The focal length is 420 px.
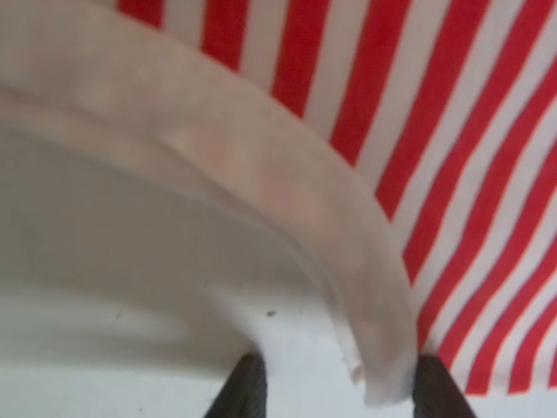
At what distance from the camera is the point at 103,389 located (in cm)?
10.4

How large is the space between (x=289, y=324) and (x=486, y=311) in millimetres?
43

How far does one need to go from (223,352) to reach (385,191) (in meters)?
0.052

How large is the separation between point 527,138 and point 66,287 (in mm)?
83

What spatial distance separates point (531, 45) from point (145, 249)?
0.225 feet

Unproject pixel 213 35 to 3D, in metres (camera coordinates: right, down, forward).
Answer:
(-0.008, -0.020, 0.051)

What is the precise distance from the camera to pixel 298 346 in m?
0.100

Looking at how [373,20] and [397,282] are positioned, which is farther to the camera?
[397,282]

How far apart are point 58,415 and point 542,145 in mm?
115

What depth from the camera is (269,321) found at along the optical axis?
93 mm

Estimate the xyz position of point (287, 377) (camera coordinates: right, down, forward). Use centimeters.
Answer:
(0.3, 3.6, 10.7)

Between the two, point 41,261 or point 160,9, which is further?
point 41,261

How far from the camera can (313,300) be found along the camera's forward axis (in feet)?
0.293

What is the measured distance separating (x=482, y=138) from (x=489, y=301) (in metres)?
0.041

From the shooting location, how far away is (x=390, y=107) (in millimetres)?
59

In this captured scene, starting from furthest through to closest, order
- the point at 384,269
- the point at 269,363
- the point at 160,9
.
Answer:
the point at 269,363, the point at 384,269, the point at 160,9

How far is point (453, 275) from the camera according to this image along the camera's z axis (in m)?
0.084

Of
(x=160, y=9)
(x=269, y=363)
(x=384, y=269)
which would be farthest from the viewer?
(x=269, y=363)

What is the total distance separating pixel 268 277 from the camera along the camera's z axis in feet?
0.275

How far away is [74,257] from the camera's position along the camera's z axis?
0.256 ft

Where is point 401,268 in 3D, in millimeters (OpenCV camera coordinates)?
(23, 10, 77)

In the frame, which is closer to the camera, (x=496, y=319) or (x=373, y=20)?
(x=373, y=20)

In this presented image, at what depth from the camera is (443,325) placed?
9.3 centimetres
